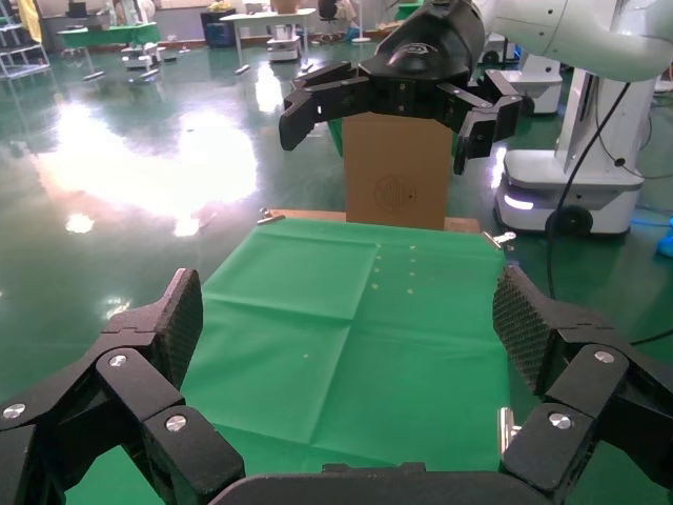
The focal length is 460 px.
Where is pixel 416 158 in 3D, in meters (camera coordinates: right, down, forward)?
(0.286, -0.337, 1.657)

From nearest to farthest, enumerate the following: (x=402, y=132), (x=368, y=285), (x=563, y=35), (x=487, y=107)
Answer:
(x=487, y=107)
(x=563, y=35)
(x=368, y=285)
(x=402, y=132)

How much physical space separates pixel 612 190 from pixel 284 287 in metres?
1.71

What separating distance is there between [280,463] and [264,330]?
0.833ft

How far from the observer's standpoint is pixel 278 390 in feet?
2.29

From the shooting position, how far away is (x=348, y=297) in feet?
2.92

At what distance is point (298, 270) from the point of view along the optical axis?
3.147 feet

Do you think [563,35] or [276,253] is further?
[276,253]

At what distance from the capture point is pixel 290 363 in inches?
29.37

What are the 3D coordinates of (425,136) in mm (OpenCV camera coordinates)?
(307, -405, 1611)

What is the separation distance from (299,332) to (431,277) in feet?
1.01

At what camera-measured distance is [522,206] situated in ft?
6.92

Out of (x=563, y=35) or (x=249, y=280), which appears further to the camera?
(x=249, y=280)

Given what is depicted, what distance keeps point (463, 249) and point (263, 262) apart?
0.44 m

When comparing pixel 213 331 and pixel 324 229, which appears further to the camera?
pixel 324 229

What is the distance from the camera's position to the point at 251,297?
2.884 feet

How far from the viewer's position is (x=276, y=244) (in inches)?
40.85

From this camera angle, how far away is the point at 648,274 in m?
1.89

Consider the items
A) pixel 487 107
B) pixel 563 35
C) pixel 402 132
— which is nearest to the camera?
pixel 487 107

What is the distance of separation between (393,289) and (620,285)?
135.7cm

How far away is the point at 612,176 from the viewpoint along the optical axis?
2017 millimetres

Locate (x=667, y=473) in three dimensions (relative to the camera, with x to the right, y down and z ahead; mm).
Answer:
(71, 48, 100)

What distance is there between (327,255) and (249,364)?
13.56 inches
